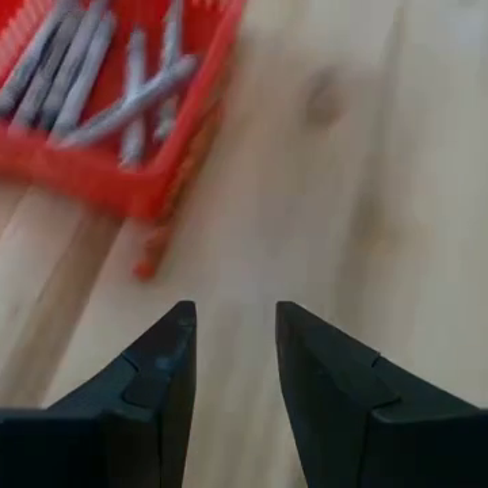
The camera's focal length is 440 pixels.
In the gripper frame, what's the up/down move from the current aim to the red basket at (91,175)? A rough figure will do. Tell me briefly. Just 3 centimeters up.
Could you tell me how far to the left or right the grey crayon at (10,95) is from the fingers? A rough figure will do. Tell me briefly. Maybe 9 centimeters to the left.
how far in front of the tool tip is the red basket, along the approach
A rough figure will do. Tell me briefly. Looks like 4 centimeters.
What's the lateral misalignment of the red basket relative to the jaws? A rough figure will do. Tell me briefly. Should be 4 centimeters to the left.
To point directly at the grey crayon at (10,95), which way does the arm need to shift in the wrist camera view, upward or downward? Tell me briefly. Camera frame says up.
